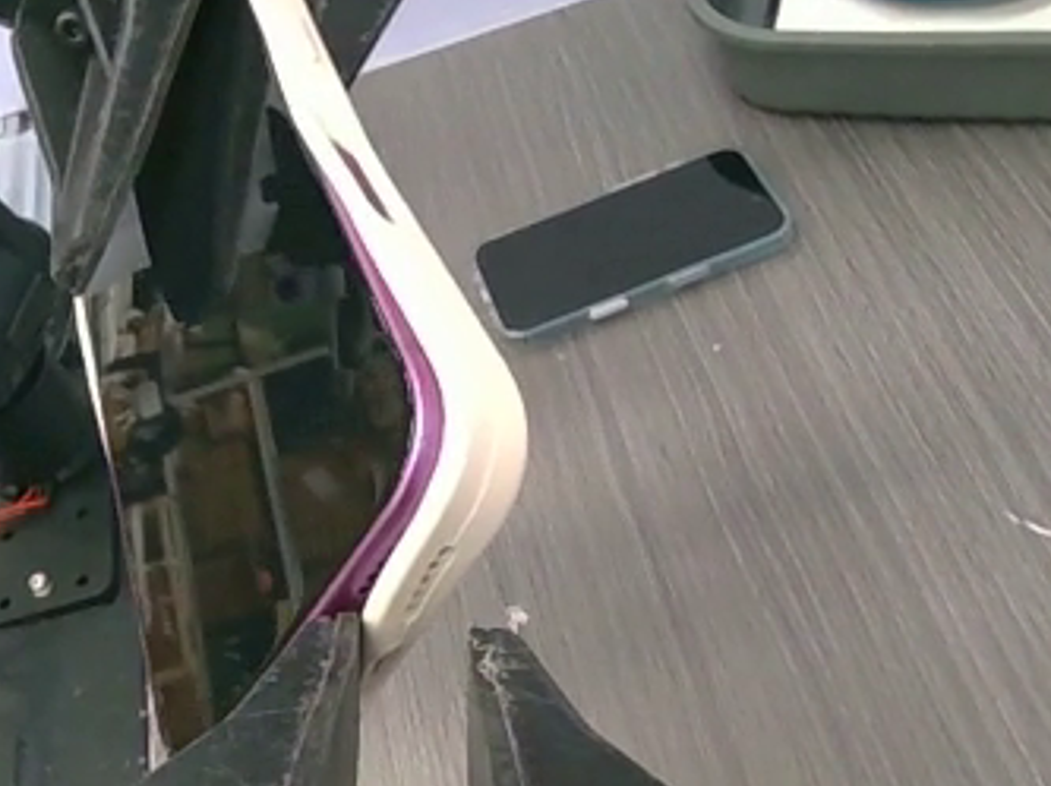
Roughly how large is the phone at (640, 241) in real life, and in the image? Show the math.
True size: about 15.0 cm
Endpoints: (486, 301), (772, 191)
Size in pixels = sqrt((772 - 486)^2 + (301 - 191)^2) = 306 px
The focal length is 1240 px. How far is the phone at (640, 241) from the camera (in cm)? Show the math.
Depth = focal length * true size / size in pixels = 1240 * 15.0 / 306 = 60.8 cm
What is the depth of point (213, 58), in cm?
21.7
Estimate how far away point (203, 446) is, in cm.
21.0
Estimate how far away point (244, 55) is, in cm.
21.3
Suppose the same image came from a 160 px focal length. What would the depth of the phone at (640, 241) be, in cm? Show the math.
Depth = focal length * true size / size in pixels = 160 * 15.0 / 306 = 7.8 cm
